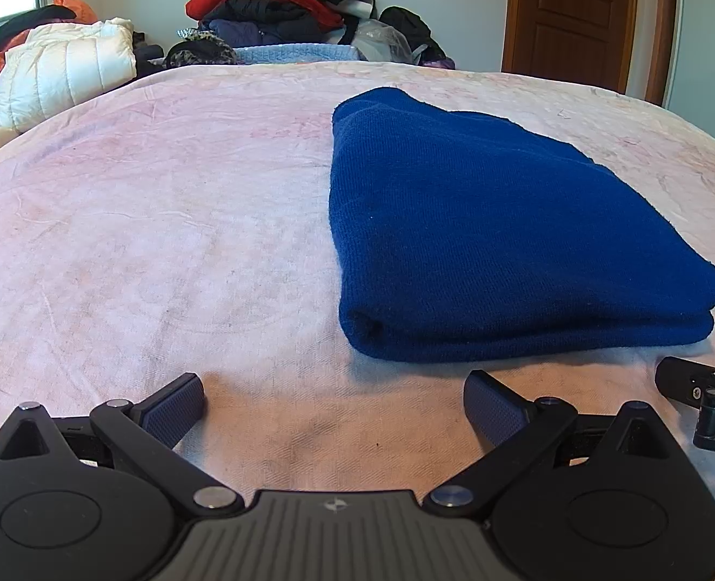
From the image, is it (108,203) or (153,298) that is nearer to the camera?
(153,298)

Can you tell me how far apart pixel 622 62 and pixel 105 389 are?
9.704 feet

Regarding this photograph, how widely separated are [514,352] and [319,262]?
10.4 centimetres

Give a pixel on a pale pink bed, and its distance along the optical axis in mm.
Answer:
[134,224], 232 mm

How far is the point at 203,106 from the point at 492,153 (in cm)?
36.5

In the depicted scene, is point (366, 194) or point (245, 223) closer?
point (366, 194)

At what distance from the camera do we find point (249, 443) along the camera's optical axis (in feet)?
0.425

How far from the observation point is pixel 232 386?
0.483ft

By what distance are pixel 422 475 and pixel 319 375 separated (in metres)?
0.055

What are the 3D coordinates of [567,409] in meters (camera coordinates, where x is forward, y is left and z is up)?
(0.090, -0.054, -0.030)

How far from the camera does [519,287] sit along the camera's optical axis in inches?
6.21

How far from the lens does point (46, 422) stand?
0.235 feet

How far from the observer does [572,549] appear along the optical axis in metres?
0.044

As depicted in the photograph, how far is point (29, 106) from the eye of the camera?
46.4 cm

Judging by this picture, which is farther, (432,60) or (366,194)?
(432,60)

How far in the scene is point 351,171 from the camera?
8.50 inches

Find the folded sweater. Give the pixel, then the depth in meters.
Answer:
[491, 235], 0.178 meters

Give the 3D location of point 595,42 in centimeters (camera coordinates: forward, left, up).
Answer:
(185.9, -152.4, 152.6)

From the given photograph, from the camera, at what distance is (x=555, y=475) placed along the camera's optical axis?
62mm
